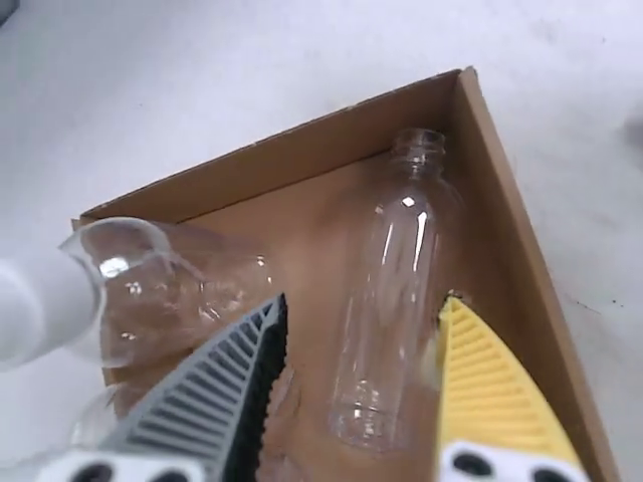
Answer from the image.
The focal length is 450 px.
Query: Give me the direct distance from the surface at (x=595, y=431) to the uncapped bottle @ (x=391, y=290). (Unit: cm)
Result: roughly 8.5 cm
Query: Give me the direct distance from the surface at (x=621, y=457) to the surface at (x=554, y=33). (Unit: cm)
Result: roughly 16.3 cm
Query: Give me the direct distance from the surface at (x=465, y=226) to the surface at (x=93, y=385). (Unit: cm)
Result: roughly 18.9 cm
